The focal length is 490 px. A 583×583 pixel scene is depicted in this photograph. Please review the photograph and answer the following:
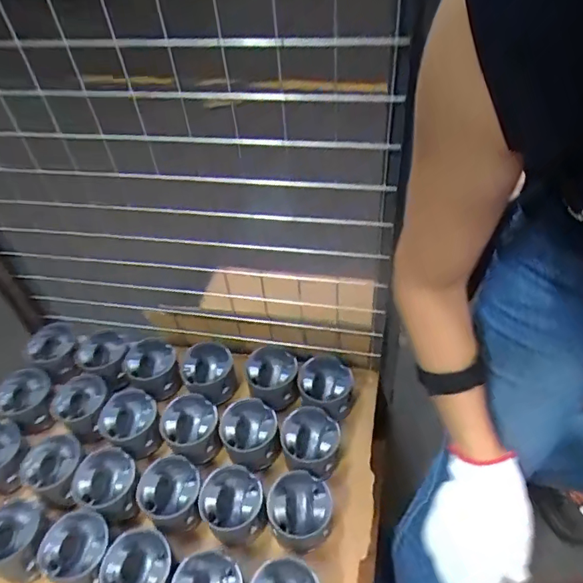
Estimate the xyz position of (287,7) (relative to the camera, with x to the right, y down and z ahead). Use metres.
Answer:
(-0.004, -0.301, 0.522)

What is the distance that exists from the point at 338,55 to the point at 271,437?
538 millimetres

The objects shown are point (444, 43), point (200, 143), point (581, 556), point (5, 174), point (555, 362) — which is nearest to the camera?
point (444, 43)

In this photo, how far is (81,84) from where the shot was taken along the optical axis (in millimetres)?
582

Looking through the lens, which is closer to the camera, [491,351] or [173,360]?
[491,351]

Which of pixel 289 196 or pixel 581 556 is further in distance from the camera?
pixel 581 556

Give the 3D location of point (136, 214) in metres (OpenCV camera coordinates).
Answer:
(-0.231, -0.115, 0.736)

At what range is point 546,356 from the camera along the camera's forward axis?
52.8 centimetres

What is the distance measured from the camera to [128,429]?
32.16 inches

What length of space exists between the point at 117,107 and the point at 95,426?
0.52m

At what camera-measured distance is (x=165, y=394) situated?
2.977 ft

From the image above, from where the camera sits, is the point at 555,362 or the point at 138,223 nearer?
the point at 555,362

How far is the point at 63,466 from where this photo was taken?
30.59 inches

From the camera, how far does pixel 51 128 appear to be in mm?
644

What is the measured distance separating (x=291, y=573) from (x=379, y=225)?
0.47 meters

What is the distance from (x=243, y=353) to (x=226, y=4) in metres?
0.61

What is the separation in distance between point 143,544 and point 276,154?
553mm

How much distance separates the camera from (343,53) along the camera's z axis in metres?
0.51

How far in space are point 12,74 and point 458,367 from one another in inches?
23.20

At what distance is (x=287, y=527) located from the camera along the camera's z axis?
0.70 meters

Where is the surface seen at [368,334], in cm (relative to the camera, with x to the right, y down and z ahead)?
(13.2, 7.4, 84.2)

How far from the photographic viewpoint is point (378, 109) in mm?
544

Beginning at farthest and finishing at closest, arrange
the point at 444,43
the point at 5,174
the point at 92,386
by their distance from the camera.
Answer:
the point at 92,386 > the point at 5,174 > the point at 444,43
